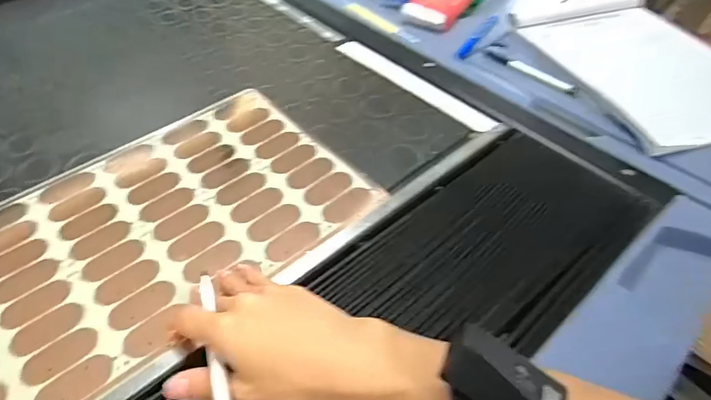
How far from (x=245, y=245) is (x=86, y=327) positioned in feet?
0.480

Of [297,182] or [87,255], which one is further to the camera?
[297,182]

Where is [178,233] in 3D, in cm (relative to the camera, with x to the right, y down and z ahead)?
(-17.2, 3.3, 45.4)

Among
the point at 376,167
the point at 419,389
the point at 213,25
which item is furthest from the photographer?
the point at 213,25

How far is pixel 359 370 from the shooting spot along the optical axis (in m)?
0.297

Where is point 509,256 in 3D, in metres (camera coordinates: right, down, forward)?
(0.141, 0.051, 0.441)

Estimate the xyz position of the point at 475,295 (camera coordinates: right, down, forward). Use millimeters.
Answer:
(103, 82, 413)

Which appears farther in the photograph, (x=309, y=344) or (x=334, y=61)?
(x=334, y=61)

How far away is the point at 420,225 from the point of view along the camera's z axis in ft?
1.518

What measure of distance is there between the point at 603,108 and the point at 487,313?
1.067ft

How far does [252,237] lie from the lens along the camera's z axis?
1.482ft

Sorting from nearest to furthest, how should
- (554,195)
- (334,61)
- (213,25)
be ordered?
(554,195), (334,61), (213,25)

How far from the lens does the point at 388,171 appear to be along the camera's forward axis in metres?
0.518

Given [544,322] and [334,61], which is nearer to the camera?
[544,322]

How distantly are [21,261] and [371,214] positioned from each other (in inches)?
13.00

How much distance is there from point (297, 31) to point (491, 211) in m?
0.424

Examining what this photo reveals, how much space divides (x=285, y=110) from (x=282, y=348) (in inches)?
13.78

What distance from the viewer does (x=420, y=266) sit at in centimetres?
43.2

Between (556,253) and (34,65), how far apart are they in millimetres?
707

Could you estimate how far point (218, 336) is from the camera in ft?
1.036

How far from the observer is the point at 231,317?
31.9cm

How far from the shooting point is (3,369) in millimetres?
360

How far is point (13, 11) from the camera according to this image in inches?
29.51
